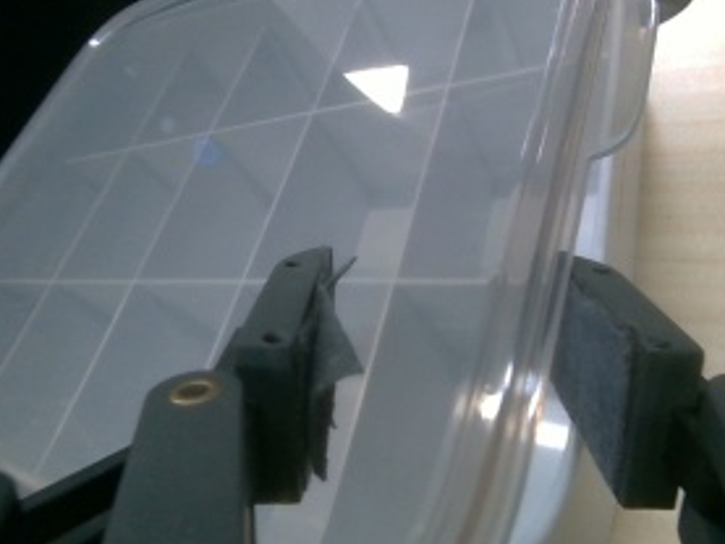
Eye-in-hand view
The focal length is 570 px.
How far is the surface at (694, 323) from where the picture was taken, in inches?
7.1 inches
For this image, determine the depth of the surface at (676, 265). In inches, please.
7.6 inches
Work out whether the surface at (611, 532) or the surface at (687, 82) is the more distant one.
The surface at (687, 82)
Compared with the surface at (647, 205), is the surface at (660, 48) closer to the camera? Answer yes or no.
No
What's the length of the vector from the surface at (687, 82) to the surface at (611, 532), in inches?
7.0 inches
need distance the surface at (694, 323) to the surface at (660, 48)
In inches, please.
5.2 inches
